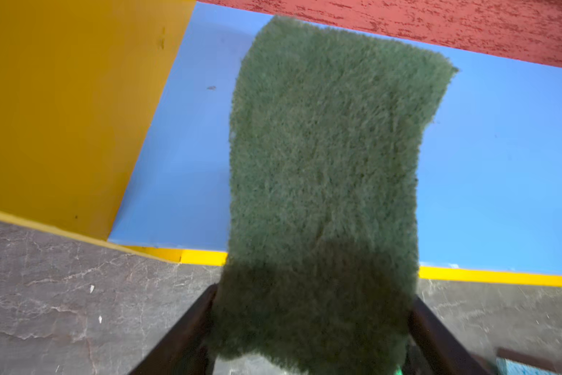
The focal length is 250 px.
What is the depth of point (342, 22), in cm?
41.4
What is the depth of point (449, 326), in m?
0.28
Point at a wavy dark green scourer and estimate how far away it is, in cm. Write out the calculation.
Position in the image: (337, 98)
Endpoints: (230, 183), (415, 217)
Size in the image = sqrt((415 - 230)^2 + (217 - 183)^2) = 188 px
Real size ≈ 6.1 cm
Distance from the camera = focal length * real size / size in the image = 250 * 6.1 / 188 = 8.1 cm
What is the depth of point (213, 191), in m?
0.16
